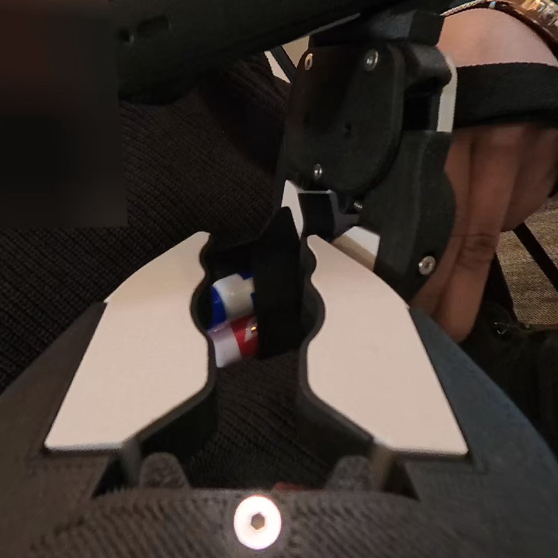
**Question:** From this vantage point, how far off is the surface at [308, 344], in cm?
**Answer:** About 8.5 centimeters.

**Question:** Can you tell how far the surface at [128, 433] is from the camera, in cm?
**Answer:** About 6.5 centimeters.

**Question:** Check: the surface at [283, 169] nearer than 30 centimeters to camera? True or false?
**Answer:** True.

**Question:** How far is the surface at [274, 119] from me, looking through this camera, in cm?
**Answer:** About 29.6 centimeters.

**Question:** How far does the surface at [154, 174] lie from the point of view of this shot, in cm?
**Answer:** About 25.1 centimeters.

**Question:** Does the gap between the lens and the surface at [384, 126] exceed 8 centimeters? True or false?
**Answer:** True.

